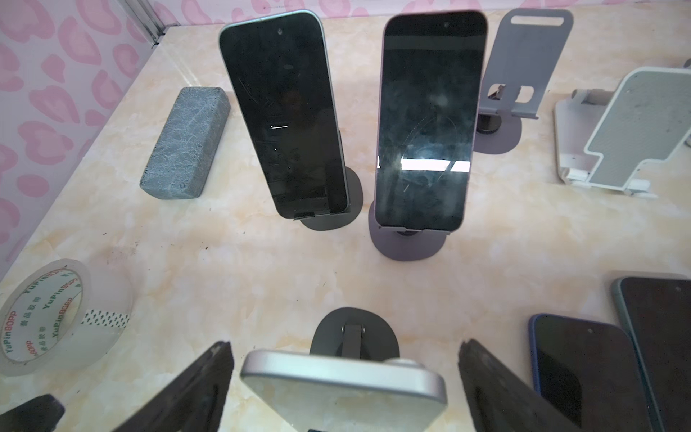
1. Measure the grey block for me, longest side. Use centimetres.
Looks like 16.1 centimetres.
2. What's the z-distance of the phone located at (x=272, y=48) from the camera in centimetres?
Somewhere near 16.1 centimetres.
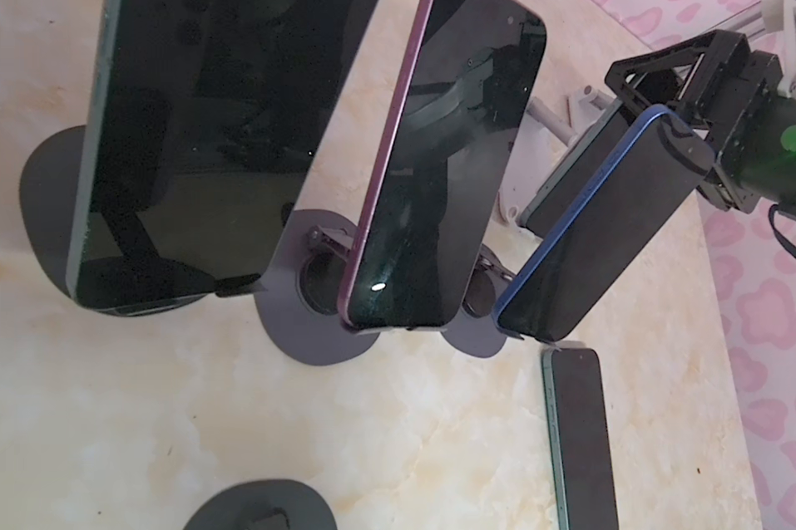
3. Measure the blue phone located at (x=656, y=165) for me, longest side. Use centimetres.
Looks like 14.6 centimetres.
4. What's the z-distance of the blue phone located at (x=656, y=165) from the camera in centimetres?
Somewhere near 30.1 centimetres.
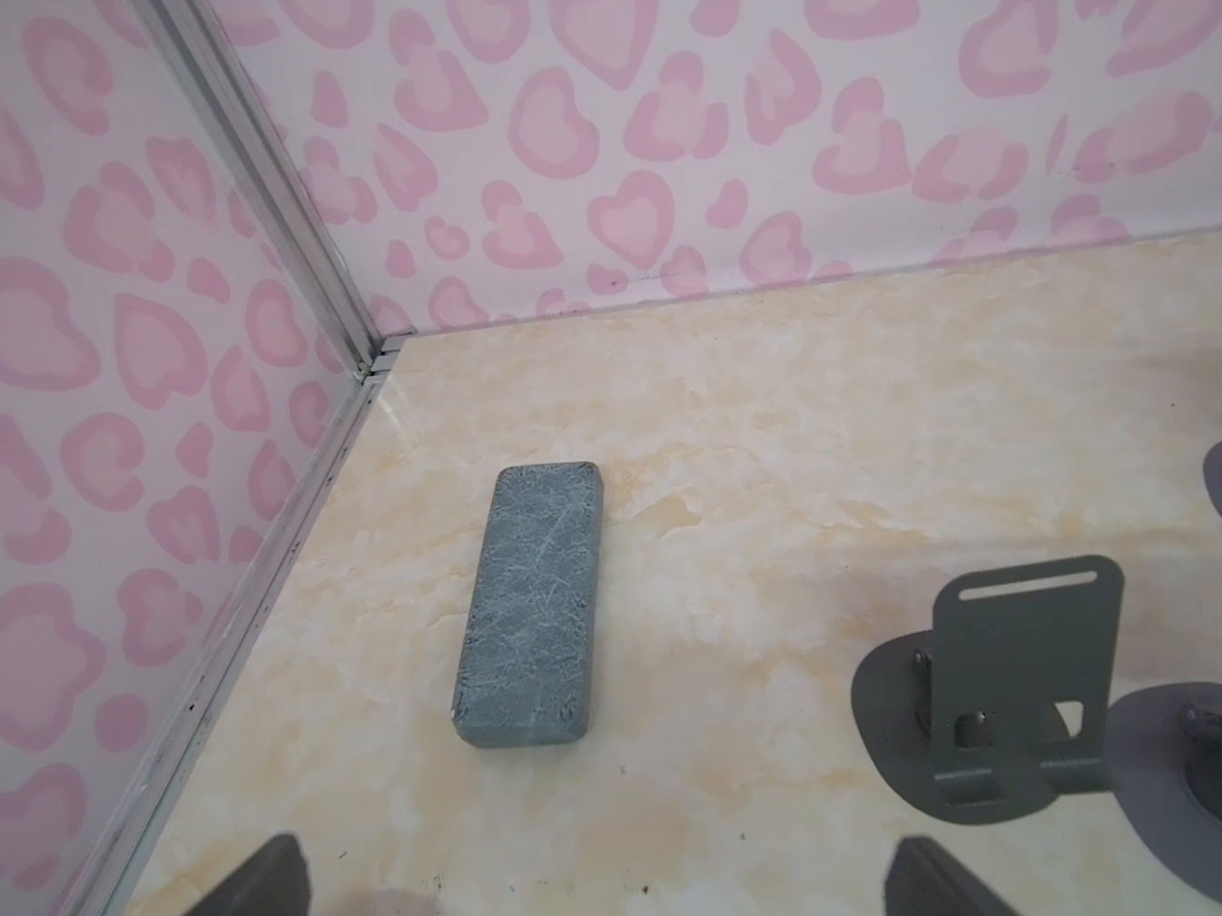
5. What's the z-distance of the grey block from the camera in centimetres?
Somewhere near 29.7 centimetres.
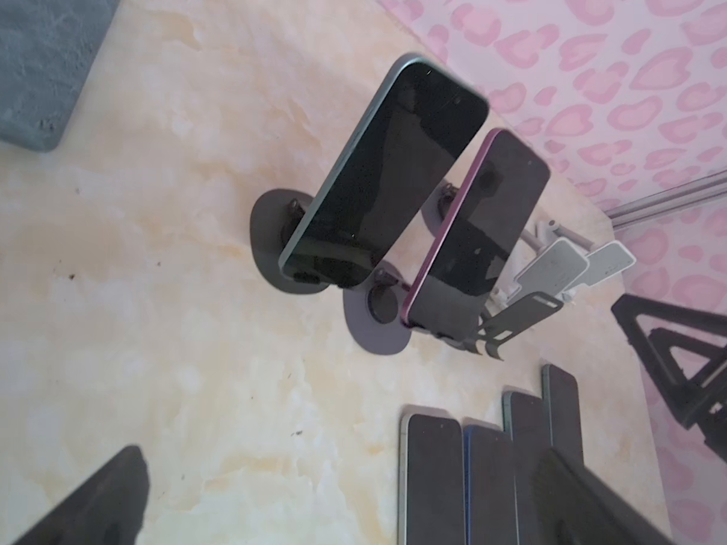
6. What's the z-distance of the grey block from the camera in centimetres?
Somewhere near 21.0 centimetres.
